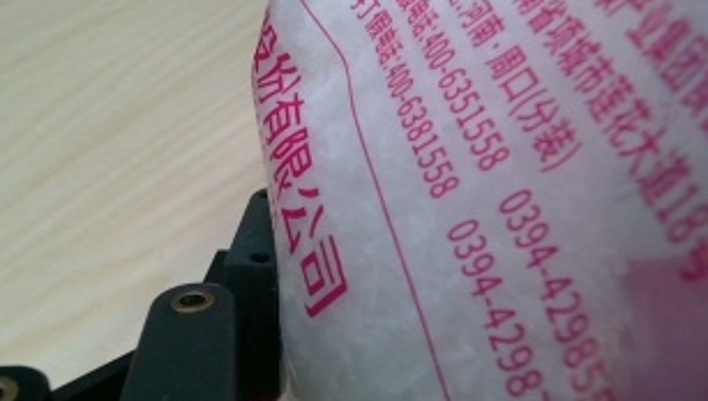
- Would the bag at (x=545, y=215) be more than 100 millimeters from the camera in this shot?
= no
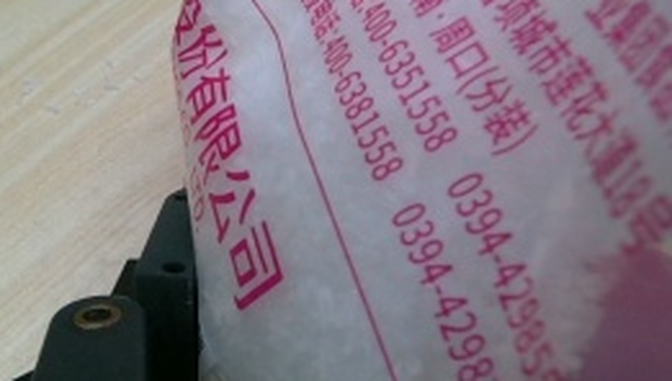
- Would the point at (x=140, y=312) be more than 40 millimeters from the camera in this shot?
= yes
